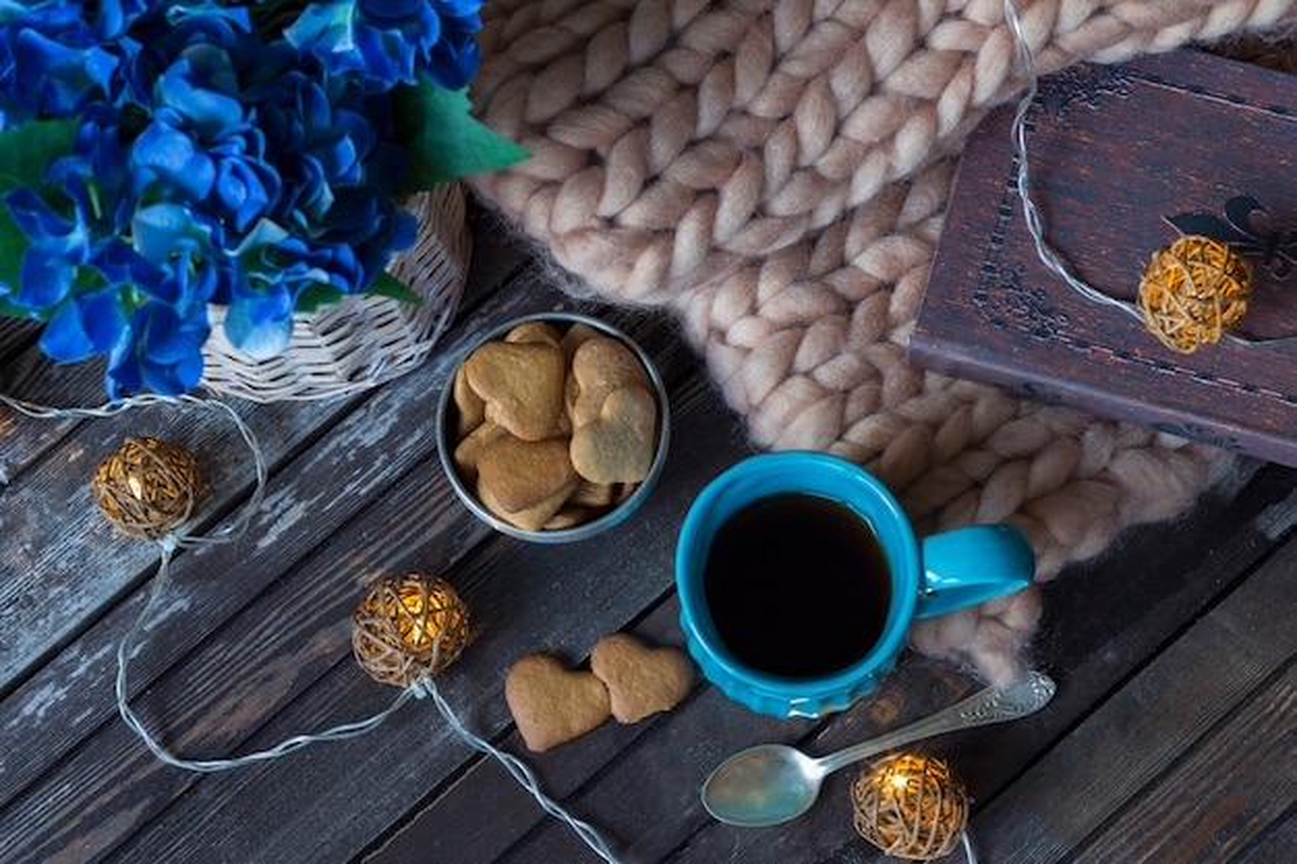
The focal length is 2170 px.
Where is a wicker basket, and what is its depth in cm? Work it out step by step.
Pixel: (359, 322)
Edge pixels: (222, 394), (471, 247)
Size in the image = √((471 - 222)² + (394 - 247)²) = 289 px
Actual size ≈ 10.8 cm
Depth = focal length · actual size / size in the image = 2170 · 10.8 / 289 = 81.1 cm
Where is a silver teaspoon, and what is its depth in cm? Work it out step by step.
Pixel: (802, 775)
Edge pixels: (703, 804), (1051, 684)
Size in the image = √((1051 - 703)² + (804 - 684)²) = 368 px
Actual size ≈ 14.0 cm
Depth = focal length · actual size / size in the image = 2170 · 14.0 / 368 = 82.6 cm
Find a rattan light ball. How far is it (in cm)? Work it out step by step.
Pixel: (1194, 293)
Edge pixels: (1155, 334), (1231, 251)
Size in the image = √((1231 - 1155)² + (334 - 251)²) = 113 px
Actual size ≈ 3.9 cm
Depth = focal length · actual size / size in the image = 2170 · 3.9 / 113 = 74.9 cm
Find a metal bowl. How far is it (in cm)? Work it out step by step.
Pixel: (603, 516)
Edge pixels: (442, 465), (670, 413)
Size in the image = √((670 - 442)² + (465 - 413)²) = 234 px
Actual size ≈ 8.9 cm
Depth = focal length · actual size / size in the image = 2170 · 8.9 / 234 = 82.5 cm
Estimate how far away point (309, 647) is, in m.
0.847
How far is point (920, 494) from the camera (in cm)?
80.4
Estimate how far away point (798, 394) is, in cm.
80.7
